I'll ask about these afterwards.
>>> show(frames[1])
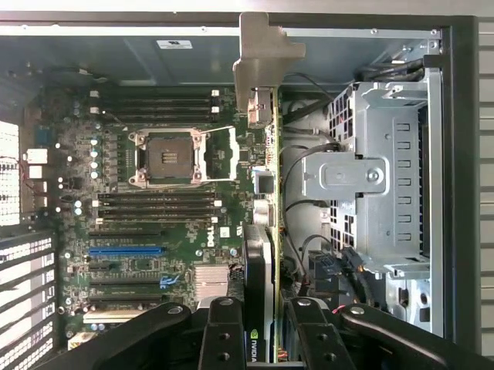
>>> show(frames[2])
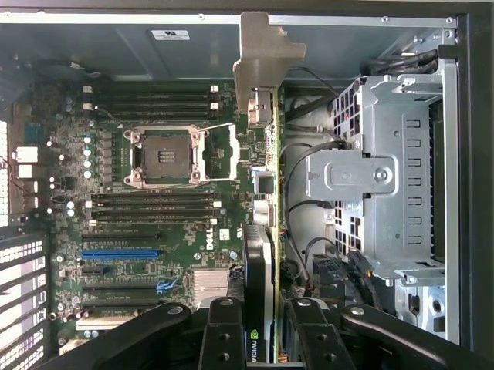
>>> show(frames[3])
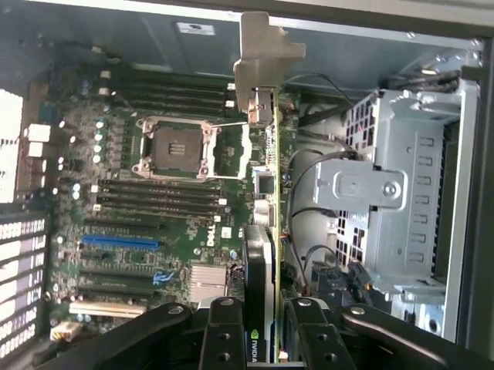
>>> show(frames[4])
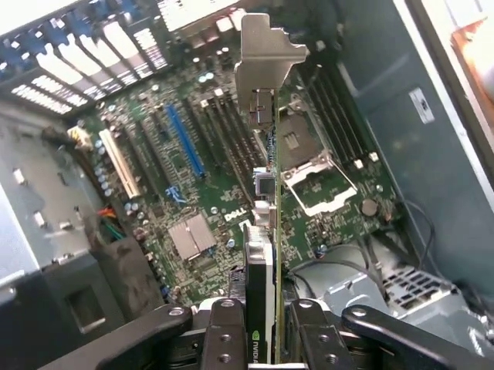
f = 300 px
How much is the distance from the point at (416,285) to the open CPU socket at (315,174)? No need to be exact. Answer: About 167 millimetres
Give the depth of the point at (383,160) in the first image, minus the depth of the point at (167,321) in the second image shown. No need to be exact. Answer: 221 millimetres
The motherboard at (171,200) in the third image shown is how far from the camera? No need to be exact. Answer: About 364 millimetres
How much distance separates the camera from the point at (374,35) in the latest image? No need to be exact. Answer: About 283 millimetres
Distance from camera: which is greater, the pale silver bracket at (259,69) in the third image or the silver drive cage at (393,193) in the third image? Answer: The silver drive cage
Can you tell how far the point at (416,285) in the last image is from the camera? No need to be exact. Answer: About 337 millimetres
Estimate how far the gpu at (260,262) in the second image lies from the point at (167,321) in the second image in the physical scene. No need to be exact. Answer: About 47 millimetres
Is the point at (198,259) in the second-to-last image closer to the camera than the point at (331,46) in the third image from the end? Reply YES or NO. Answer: NO
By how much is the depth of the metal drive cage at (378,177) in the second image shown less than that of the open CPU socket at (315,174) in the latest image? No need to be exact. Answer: 78 millimetres
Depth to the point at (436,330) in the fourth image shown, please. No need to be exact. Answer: About 292 millimetres
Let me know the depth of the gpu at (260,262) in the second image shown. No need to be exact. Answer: About 126 millimetres
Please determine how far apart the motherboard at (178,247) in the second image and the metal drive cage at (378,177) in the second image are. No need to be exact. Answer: About 238 millimetres
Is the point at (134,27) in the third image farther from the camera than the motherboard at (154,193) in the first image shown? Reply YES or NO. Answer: NO
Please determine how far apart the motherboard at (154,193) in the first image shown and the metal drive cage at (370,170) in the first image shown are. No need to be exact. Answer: About 254 millimetres
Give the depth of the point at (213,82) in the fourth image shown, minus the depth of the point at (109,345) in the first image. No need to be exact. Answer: 290 millimetres
